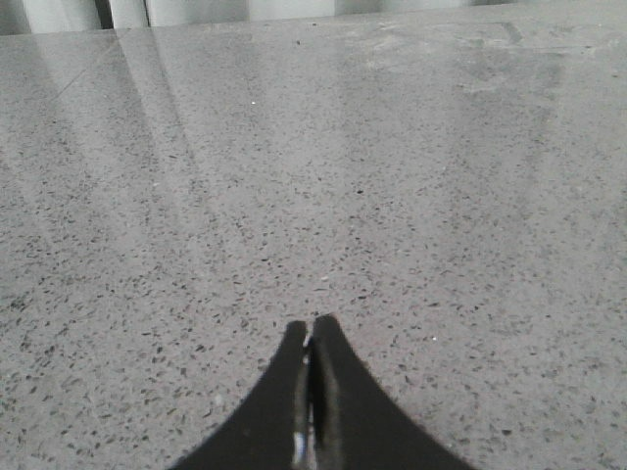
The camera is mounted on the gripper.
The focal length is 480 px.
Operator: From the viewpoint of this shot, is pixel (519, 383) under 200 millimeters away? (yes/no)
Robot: yes
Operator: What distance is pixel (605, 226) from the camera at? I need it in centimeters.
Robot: 23.0
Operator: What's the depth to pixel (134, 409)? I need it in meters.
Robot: 0.162
